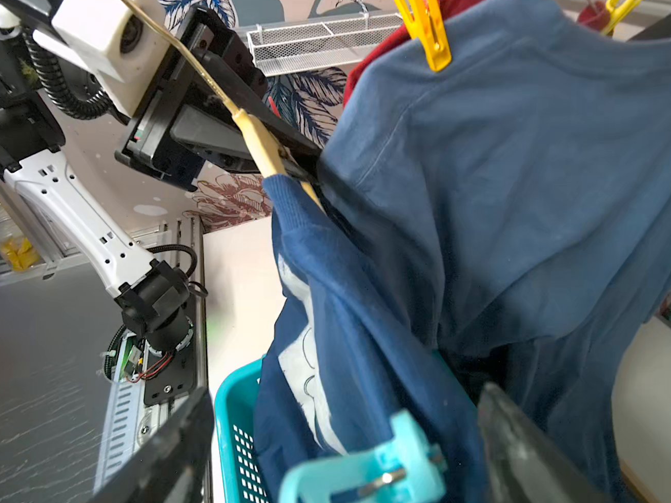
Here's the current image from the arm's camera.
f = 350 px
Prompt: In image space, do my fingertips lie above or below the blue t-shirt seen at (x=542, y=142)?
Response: In the photo, the fingertips are below the blue t-shirt seen at (x=542, y=142).

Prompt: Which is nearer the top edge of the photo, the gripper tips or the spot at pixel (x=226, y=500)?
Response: The gripper tips are nearer the top of the photo than the spot at pixel (x=226, y=500).

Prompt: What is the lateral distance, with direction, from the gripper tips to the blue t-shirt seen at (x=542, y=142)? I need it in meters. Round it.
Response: 0.15 meters right to line up with the blue t-shirt seen at (x=542, y=142).

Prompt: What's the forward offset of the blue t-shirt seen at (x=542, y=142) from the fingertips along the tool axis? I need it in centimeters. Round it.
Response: Estimated 19 centimeters.

